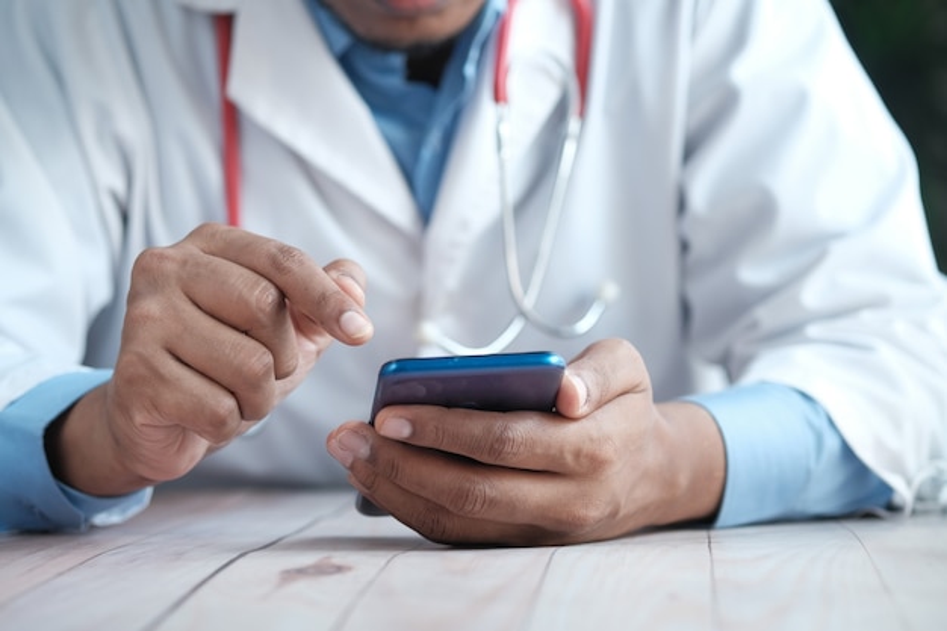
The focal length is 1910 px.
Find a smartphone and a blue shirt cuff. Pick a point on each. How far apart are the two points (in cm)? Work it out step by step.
Smartphone: pixel (469, 386), depth ~ 77.2 cm
Blue shirt cuff: pixel (785, 459), depth ~ 92.9 cm
Gap across the image ~ 15.9 cm
Depth gap = 92.9 - 77.2 = 15.7 cm
Distance = sqrt(gap across the image**2 + depth gap**2) = sqrt(15.9**2 + 15.7**2) = 22.3 cm
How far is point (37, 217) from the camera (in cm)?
101.5
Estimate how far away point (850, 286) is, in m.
1.01
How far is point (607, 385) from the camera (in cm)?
81.8
